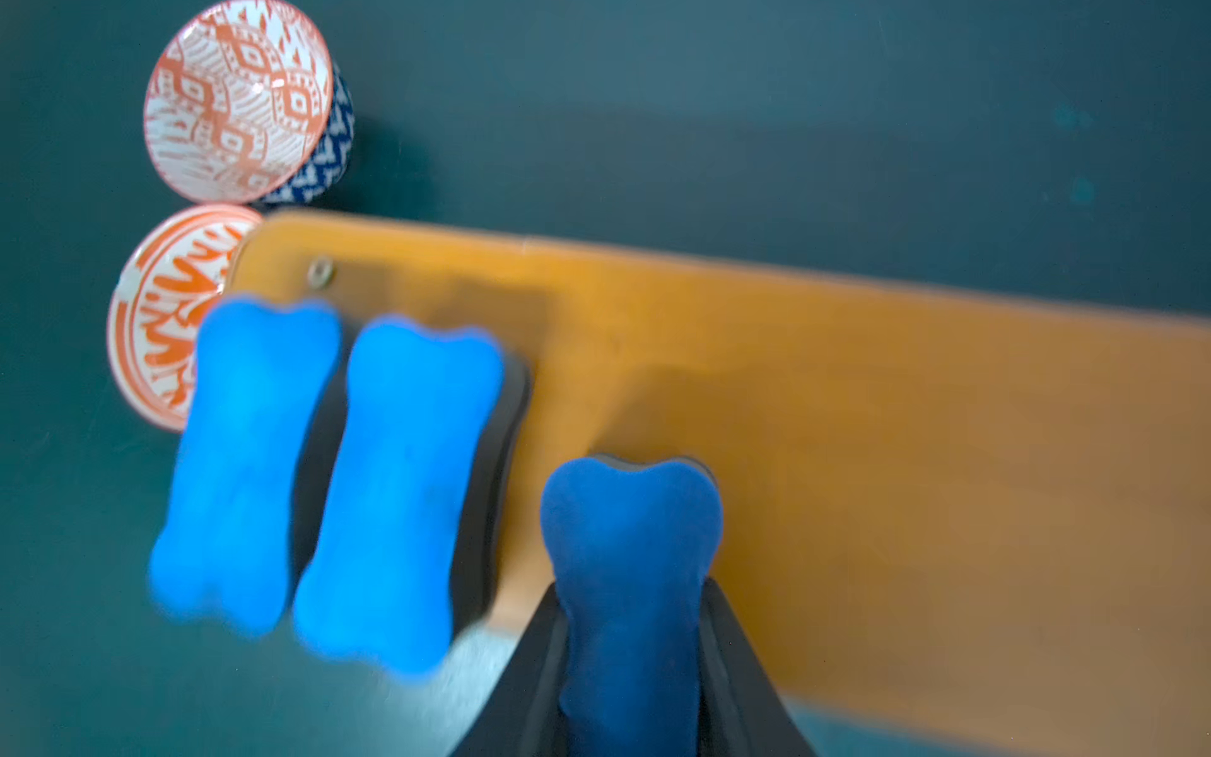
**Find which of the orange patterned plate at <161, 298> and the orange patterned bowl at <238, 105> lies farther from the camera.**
orange patterned bowl

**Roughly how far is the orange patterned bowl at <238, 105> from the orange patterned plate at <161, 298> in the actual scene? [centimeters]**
13.0

